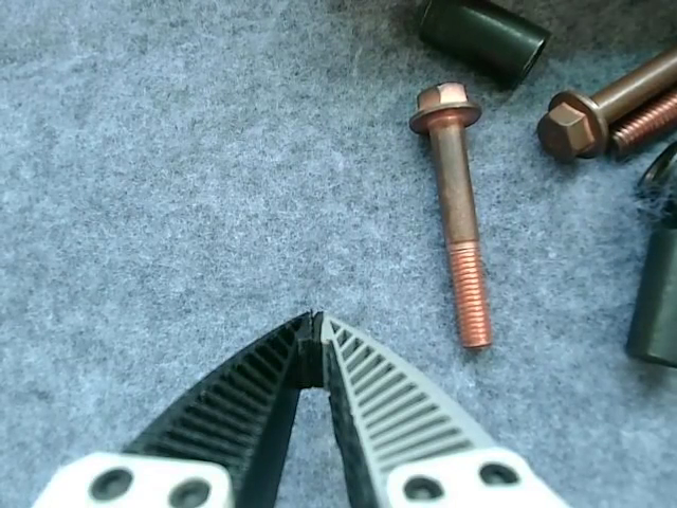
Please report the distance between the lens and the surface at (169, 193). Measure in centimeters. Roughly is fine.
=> Roughly 15cm from the viewpoint.
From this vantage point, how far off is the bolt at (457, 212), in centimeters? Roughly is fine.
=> It's about 13cm away.
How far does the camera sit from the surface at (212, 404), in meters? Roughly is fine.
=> Somewhere near 0.09m.
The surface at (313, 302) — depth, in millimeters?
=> Around 142mm.
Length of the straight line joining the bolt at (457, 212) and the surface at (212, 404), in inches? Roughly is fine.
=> Just about 3in.
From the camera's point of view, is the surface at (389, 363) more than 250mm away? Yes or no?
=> No
